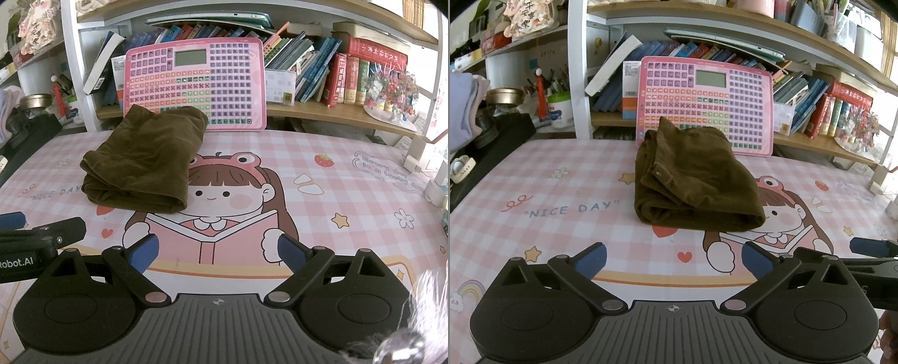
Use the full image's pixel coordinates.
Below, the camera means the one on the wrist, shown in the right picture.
**Question:** What's the camera depth reading for the pink keypad board at (705, 103)?
[1] 419 mm [2] 902 mm
**Answer:** [1]

**Question:** Report the depth value at the surface at (583, 239).
[1] 240 mm [2] 107 mm [3] 160 mm
**Answer:** [1]

**Question:** What's the length of the vector from the pink checked table mat at (562, 218) to the pink keypad board at (705, 103)?
[1] 214 mm [2] 354 mm
**Answer:** [2]

**Question:** i need the depth for the surface at (513, 268)
[1] 398 mm [2] 120 mm [3] 219 mm [4] 66 mm
**Answer:** [4]

**Question:** Not the pixel distance, the real one: how far is the surface at (571, 187) from the dark olive-brown garment at (697, 179)?
[1] 442 mm [2] 301 mm [3] 205 mm [4] 140 mm
**Answer:** [3]

**Question:** How far is the pink checked table mat at (562, 218) from where the picture was taken?
[1] 47 mm [2] 261 mm [3] 147 mm [4] 83 mm
**Answer:** [2]

**Question:** please estimate depth for the dark olive-brown garment at (697, 179)
[1] 271 mm [2] 85 mm [3] 125 mm [4] 184 mm
**Answer:** [1]

**Question:** What distance is the surface at (838, 171) from the camera at?
[1] 1414 mm [2] 796 mm [3] 448 mm
**Answer:** [3]

